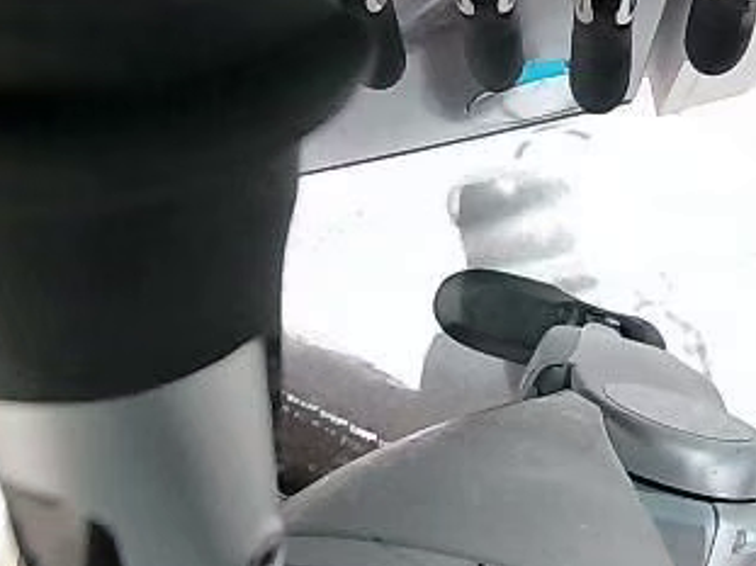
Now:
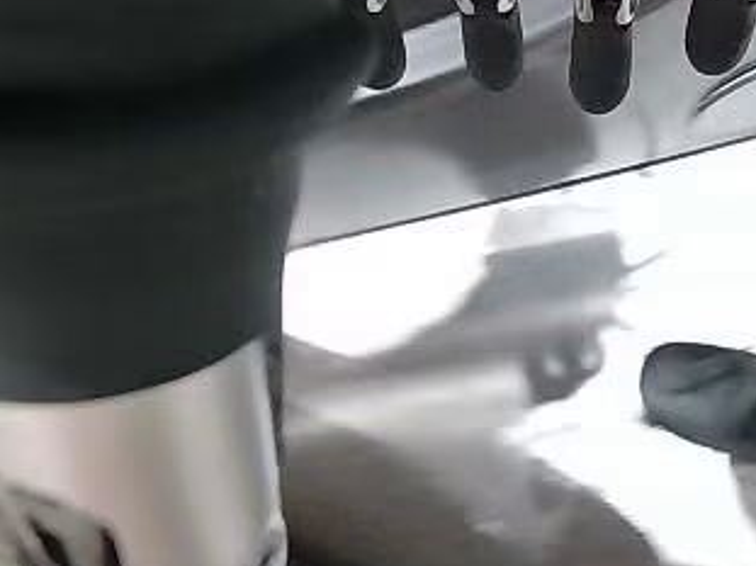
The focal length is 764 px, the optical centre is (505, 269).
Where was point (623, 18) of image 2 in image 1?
on the gripper
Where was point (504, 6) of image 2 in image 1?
on the gripper
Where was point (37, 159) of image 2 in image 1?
on the gripper
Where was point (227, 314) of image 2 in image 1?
on the gripper
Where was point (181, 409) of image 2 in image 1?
on the gripper
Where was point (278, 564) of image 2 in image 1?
on the gripper
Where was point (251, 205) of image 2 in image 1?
on the gripper
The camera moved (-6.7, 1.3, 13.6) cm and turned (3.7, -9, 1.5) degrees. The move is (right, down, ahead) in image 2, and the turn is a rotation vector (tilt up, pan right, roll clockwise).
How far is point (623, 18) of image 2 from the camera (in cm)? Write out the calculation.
Match in image 1: it moves with the camera, so can't triangulate
Depth: about 16.8 cm
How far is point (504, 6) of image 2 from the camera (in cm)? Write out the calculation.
Match in image 1: it moves with the camera, so can't triangulate
Depth: about 16.8 cm
